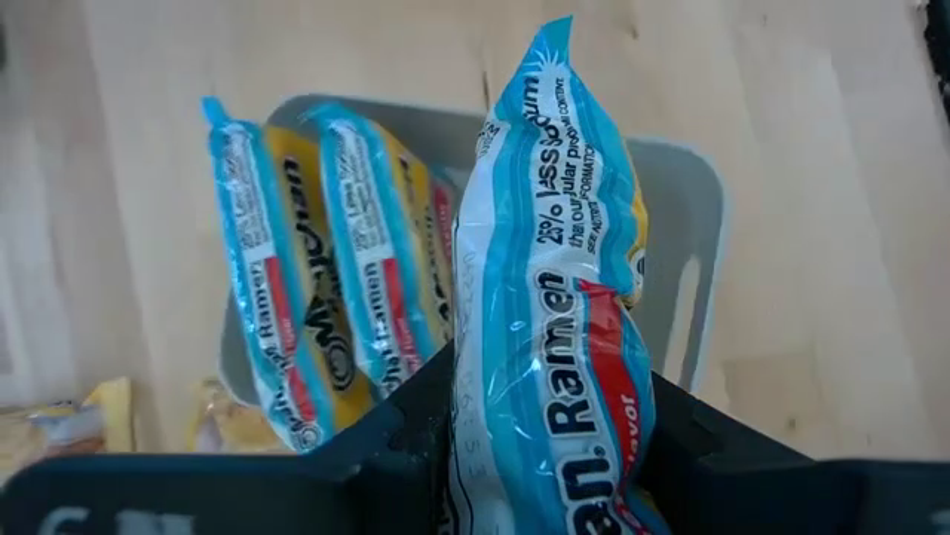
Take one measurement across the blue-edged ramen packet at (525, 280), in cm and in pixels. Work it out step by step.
True span ≈ 3.3 cm
Endpoints: (456, 283), (643, 275)
Span in pixels = sqrt((643 - 456)^2 + (283 - 275)^2) = 187 px
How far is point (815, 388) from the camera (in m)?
0.26
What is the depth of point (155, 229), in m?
0.29
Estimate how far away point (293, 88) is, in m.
0.29
